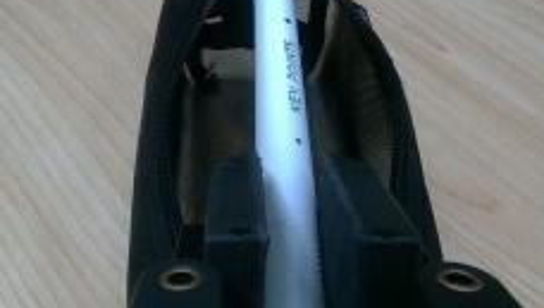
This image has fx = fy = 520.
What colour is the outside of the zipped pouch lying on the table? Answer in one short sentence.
The outside of the pouch is black.

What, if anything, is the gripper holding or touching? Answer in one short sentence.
It has a white pen-like stick with lettering on it between its jaws.

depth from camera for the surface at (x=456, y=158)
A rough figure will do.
224 millimeters.

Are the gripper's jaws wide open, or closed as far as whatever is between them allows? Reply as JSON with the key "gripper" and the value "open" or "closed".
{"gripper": "closed"}

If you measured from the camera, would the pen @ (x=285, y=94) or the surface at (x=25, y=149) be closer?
The pen @ (x=285, y=94).

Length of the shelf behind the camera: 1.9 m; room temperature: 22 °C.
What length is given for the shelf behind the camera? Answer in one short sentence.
The shelf's length is given as 1.9 m.

